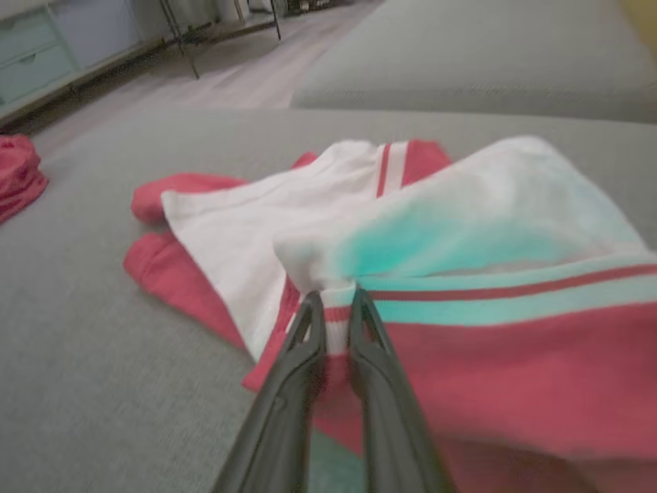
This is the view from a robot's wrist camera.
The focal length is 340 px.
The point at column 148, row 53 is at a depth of nine feet.
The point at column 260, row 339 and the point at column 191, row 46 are ten feet apart.
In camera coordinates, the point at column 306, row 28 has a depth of eight feet.
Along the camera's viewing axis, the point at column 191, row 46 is nine feet out.
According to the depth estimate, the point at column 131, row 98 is six feet from the camera.
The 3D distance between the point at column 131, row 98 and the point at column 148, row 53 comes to three feet.
